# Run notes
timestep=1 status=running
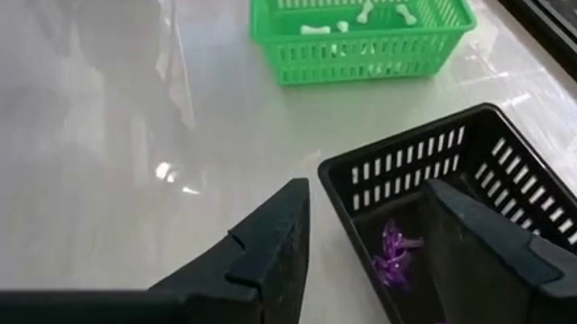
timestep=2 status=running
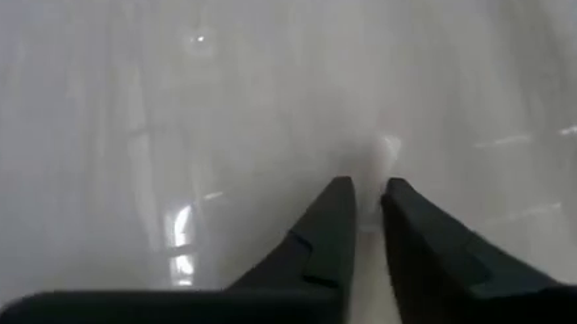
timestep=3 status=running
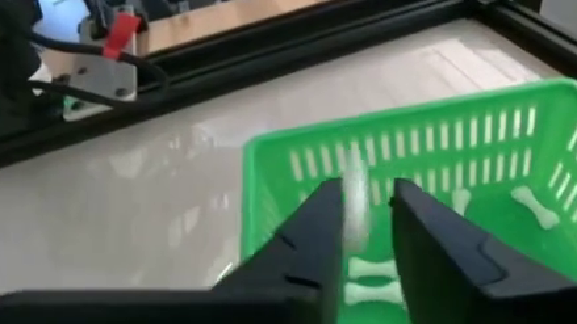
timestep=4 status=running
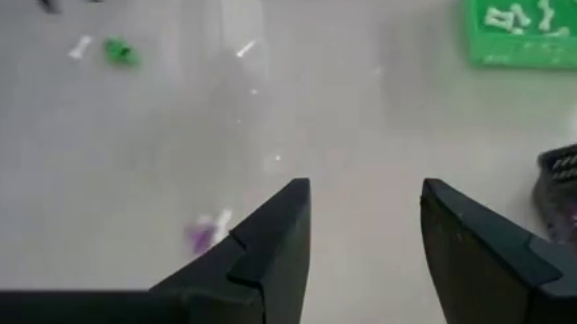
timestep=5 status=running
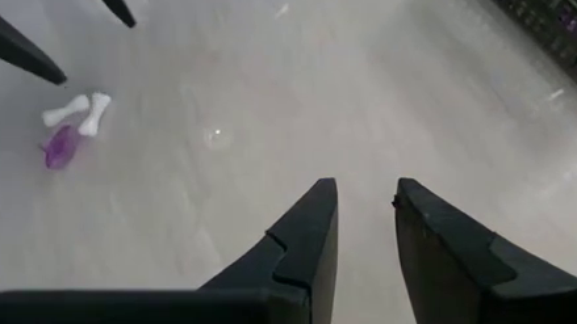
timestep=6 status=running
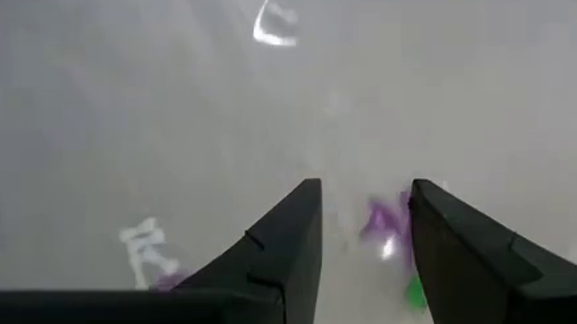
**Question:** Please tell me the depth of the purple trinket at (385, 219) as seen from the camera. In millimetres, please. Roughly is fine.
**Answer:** 217

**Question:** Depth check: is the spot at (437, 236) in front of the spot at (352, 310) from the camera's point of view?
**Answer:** yes

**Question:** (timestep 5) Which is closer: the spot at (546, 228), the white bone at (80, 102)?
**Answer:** spot at (546, 228)

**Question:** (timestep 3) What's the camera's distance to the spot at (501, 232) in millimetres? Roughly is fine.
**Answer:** 192

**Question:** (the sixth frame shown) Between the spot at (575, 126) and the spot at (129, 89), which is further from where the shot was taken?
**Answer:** spot at (129, 89)

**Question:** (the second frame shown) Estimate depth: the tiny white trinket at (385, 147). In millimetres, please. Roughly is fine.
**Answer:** 104

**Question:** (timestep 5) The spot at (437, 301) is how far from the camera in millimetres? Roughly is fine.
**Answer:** 78

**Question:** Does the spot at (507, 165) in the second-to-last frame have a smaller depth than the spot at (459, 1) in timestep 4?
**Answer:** yes

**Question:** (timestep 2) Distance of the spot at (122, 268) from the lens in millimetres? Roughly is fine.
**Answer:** 98

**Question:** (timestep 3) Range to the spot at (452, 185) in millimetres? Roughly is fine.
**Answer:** 204

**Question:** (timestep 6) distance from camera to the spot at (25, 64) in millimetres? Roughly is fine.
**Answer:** 342

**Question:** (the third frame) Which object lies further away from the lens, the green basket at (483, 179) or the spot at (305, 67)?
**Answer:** spot at (305, 67)

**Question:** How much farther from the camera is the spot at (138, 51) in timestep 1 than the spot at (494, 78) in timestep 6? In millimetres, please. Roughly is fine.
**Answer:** 149

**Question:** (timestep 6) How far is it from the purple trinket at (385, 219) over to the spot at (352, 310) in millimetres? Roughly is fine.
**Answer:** 47

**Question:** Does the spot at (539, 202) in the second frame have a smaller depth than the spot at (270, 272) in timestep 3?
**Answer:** no

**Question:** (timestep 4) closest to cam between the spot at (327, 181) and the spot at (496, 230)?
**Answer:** spot at (496, 230)

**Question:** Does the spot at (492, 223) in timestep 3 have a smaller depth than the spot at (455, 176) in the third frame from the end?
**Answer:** yes

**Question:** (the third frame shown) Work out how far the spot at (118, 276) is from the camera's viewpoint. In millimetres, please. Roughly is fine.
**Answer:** 229

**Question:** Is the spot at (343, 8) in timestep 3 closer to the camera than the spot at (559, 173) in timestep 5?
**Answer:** no

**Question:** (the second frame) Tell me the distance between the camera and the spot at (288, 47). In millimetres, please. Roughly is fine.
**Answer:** 106

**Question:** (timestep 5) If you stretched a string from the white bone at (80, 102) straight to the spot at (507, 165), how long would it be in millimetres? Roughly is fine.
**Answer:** 236

